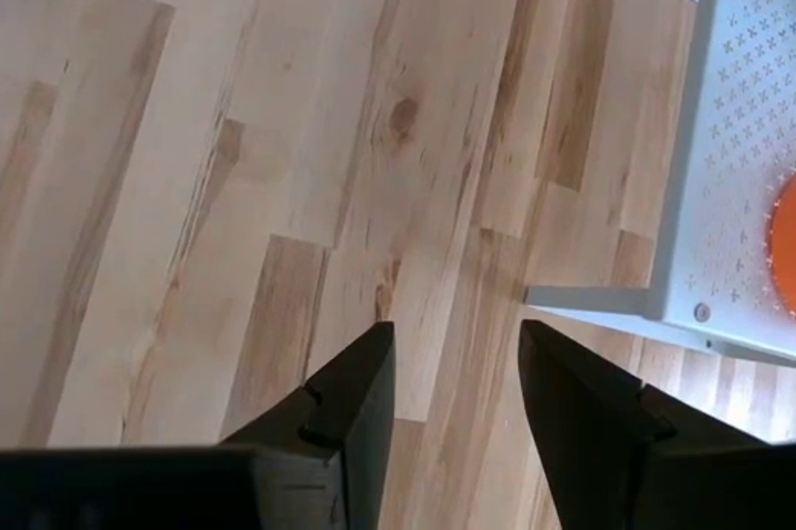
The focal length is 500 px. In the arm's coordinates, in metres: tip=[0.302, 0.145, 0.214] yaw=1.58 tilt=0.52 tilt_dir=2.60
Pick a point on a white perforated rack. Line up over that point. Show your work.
White perforated rack: pixel (789, 101)
Where the gripper would land: (333, 309)
Gap right in the image ~ 0.237 m
Gap up in the image ~ 0.118 m
Image right, in the arm's axes = (cos(yaw), sin(yaw)) = (cos(1.58), sin(1.58)) = (-0.009, 1.000)
Image up, in the arm's axes = (-sin(yaw), cos(yaw)) = (-1.000, -0.009)
Move = gap right * image right + gap up * image up = 0.237 * (-0.009, 1.000) + 0.118 * (-1.000, -0.009) = (-0.120, 0.236) m
Goal = tip + move = (0.302, 0.145) + (-0.120, 0.236) = (0.182, 0.381) m
Distance to move = sqrt((-0.120)**2 + 0.236**2) = 0.265 m
Already lined up (within 0.02 m)? 0.265 >= 0.02, so no
